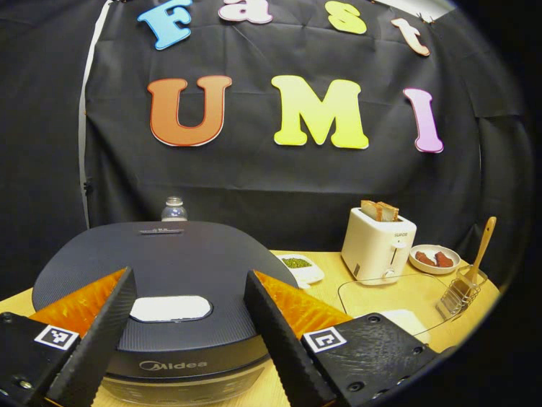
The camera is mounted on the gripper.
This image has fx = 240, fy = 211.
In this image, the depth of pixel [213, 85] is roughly 25in.
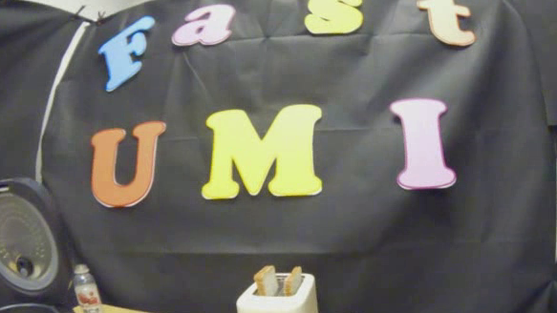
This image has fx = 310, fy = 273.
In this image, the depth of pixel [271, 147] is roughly 36in.
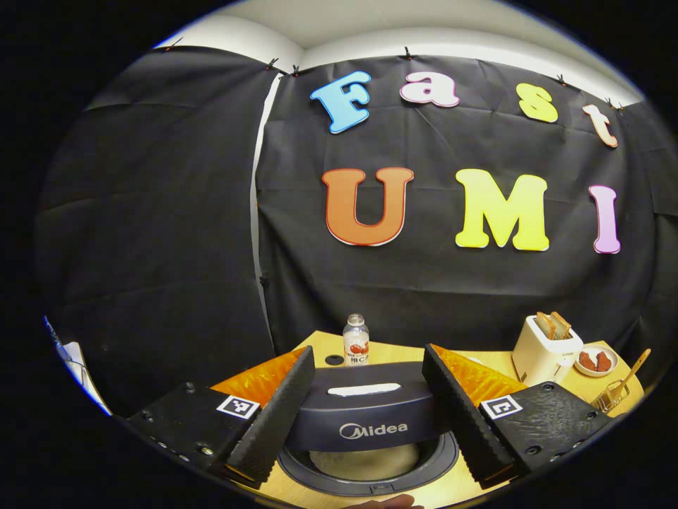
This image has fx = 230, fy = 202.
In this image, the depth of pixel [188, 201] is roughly 23in.
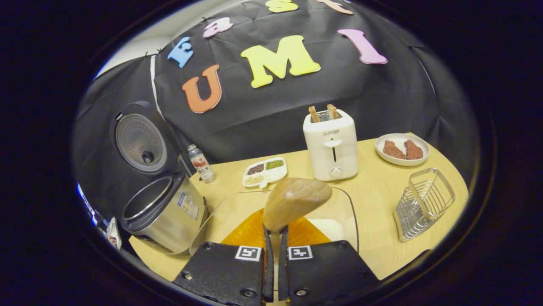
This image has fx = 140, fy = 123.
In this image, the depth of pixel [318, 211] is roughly 10in.
